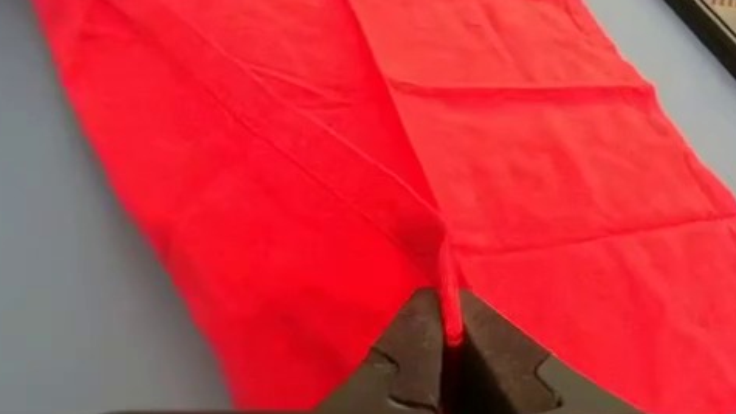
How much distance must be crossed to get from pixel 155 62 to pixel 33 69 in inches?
2.30

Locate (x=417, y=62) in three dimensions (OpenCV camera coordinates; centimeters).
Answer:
(3.1, -8.8, 31.1)

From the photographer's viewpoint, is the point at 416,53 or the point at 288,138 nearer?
the point at 288,138

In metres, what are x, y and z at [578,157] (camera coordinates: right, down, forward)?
(0.126, -0.030, 0.297)

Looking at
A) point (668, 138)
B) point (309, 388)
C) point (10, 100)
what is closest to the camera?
point (309, 388)

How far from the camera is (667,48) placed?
0.407 m

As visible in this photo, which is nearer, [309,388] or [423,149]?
[309,388]

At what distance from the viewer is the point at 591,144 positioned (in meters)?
0.306

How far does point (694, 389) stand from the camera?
0.223 meters

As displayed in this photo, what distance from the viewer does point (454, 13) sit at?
0.353m

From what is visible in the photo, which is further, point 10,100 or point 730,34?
point 730,34

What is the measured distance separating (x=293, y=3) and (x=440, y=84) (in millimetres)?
106

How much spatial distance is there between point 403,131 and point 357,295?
10.9 cm

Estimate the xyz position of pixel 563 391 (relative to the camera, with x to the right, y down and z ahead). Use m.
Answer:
(0.025, 0.023, 0.062)

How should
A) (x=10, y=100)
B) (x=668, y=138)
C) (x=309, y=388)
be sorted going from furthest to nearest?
(x=668, y=138) → (x=10, y=100) → (x=309, y=388)

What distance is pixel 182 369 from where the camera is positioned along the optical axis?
19.4 centimetres

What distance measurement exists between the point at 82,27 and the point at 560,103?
0.905 feet

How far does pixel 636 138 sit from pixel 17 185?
1.114 ft

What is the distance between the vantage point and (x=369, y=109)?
0.925 ft

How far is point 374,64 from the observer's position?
0.302 metres

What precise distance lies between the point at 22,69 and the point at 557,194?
10.99 inches

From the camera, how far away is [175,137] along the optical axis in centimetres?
24.0

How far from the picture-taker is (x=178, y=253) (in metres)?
0.212
